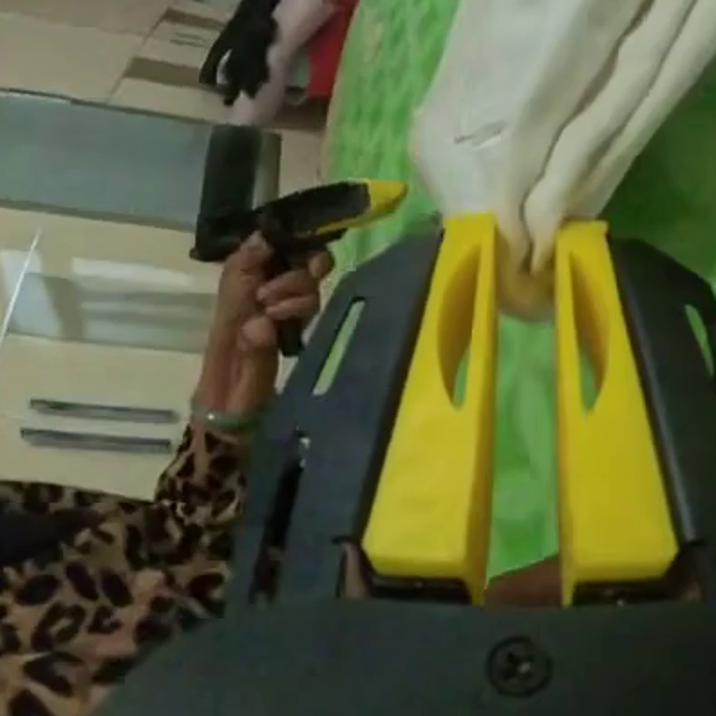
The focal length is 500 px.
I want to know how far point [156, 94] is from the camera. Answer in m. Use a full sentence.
The camera sees point [156, 94] at a depth of 1.42m.

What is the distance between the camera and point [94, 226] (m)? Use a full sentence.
Point [94, 226] lies at roughly 1.09m from the camera.

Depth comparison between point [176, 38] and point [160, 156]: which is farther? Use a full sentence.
Comparing point [160, 156] and point [176, 38], the more distant object is point [176, 38].

